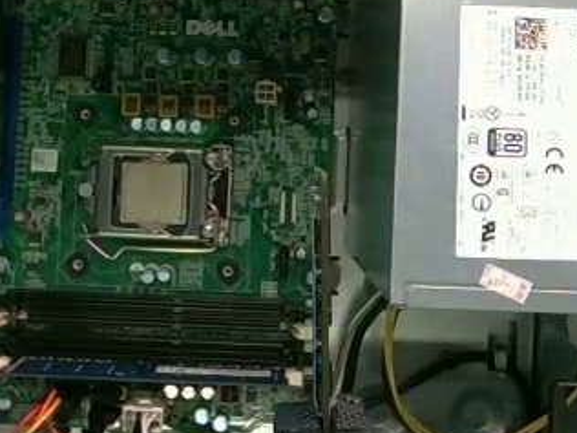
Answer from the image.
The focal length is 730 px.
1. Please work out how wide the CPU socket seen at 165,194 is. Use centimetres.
~4.4 centimetres
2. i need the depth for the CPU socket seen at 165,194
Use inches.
~14.0 inches
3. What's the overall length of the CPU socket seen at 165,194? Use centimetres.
~6.5 centimetres
